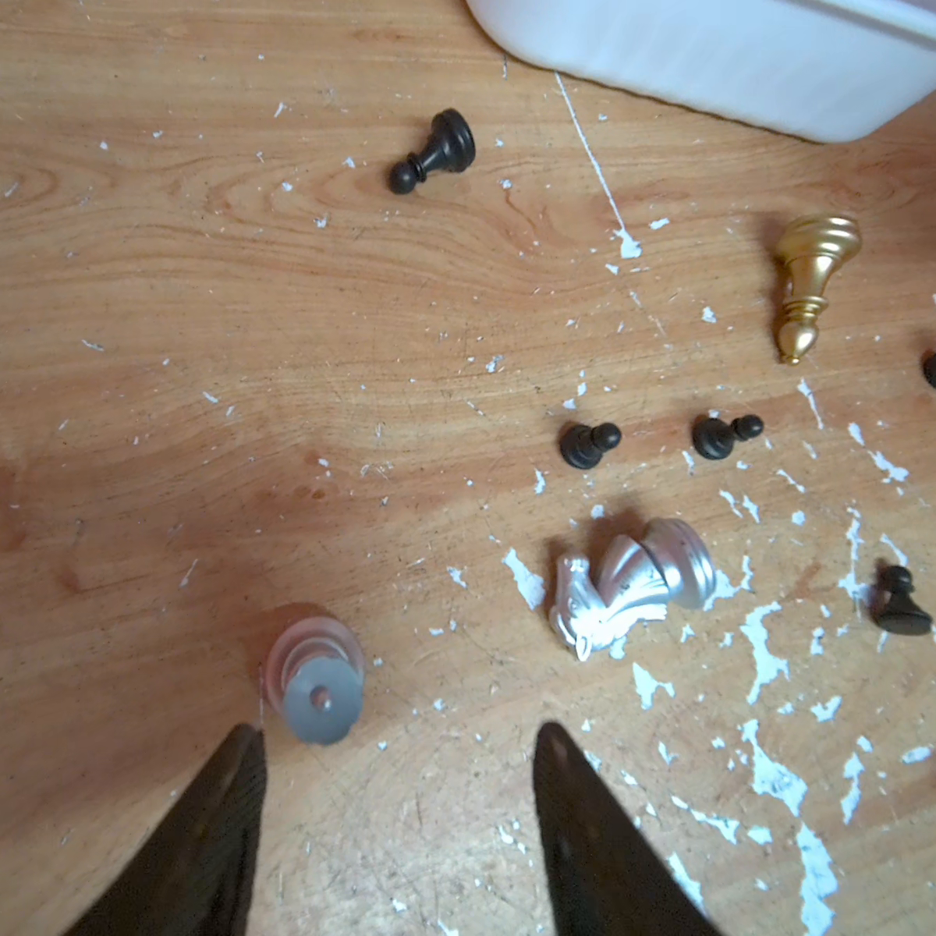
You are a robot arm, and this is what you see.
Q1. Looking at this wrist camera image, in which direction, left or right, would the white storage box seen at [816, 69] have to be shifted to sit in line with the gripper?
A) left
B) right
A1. A

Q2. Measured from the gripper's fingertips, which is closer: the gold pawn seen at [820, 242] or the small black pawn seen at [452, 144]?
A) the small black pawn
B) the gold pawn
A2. A

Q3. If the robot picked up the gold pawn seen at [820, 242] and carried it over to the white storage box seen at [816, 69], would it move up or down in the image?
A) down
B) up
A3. B

